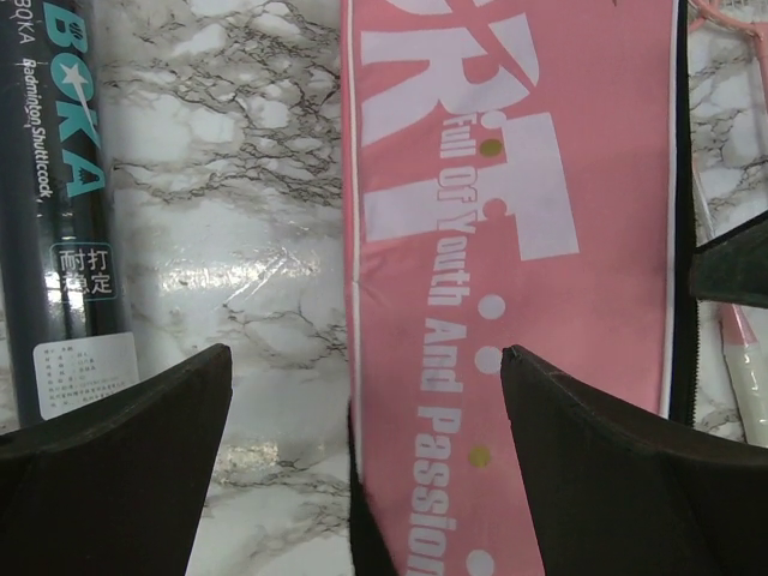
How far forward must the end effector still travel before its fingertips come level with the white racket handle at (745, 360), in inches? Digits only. 4.8
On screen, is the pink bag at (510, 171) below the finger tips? no
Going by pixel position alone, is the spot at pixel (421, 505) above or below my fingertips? below
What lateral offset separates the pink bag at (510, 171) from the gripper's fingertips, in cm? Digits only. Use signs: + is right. 6.6
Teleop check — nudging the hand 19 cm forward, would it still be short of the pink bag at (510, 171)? no
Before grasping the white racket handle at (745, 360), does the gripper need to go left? no
